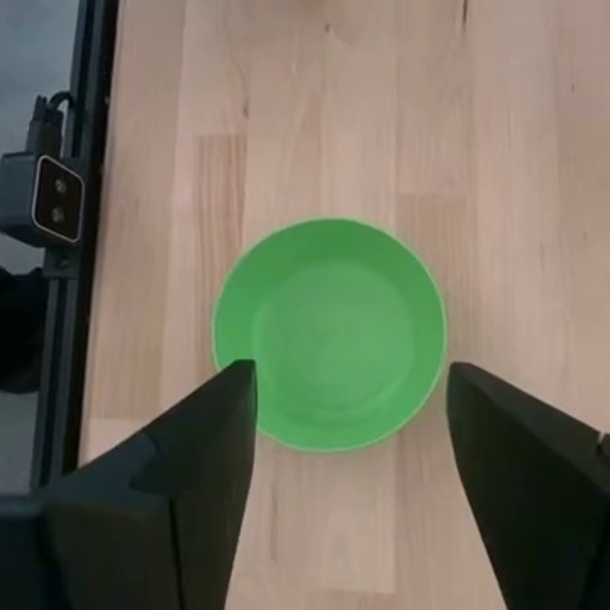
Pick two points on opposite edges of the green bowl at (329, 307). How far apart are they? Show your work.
Real size ≈ 12.2 cm
Edges: (268, 238), (397, 429)
Size in pixels = √((397 − 268)² + (429 − 238)²) = 230 px
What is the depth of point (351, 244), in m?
0.308
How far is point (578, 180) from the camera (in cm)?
32.1
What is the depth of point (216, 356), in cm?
28.4
